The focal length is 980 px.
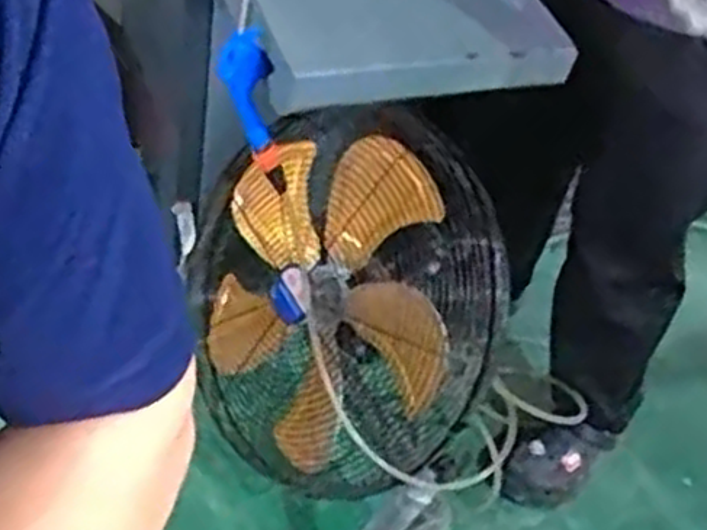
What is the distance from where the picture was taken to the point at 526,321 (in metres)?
1.712

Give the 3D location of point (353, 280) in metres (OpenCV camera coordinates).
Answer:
(-0.001, 0.021, 1.273)

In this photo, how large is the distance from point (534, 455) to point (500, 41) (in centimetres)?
74.5

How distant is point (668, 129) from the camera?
1.259 metres

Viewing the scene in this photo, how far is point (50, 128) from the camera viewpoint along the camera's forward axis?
0.275 m

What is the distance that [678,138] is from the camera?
1253mm

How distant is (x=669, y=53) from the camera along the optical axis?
1221mm

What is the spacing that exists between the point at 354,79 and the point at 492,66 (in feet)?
0.458

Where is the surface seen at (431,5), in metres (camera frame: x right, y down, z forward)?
(0.077, -0.261, 1.009)

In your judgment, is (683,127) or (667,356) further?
(667,356)

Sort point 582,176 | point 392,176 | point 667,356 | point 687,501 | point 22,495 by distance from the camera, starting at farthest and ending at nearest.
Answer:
point 667,356 → point 687,501 → point 582,176 → point 392,176 → point 22,495

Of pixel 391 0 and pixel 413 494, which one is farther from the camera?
pixel 413 494

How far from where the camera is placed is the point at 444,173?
4.041 ft

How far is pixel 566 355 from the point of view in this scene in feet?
4.893

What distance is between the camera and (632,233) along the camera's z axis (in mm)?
1341

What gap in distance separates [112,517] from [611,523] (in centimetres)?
129.6

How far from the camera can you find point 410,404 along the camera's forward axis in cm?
121.9

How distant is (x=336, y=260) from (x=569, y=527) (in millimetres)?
582

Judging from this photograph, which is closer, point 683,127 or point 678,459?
point 683,127

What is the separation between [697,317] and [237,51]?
4.035ft

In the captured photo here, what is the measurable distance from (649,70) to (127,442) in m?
1.035

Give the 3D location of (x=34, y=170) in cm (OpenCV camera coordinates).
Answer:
(-9.3, -2.8, 27.9)

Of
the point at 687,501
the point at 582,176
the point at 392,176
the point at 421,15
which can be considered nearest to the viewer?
the point at 421,15
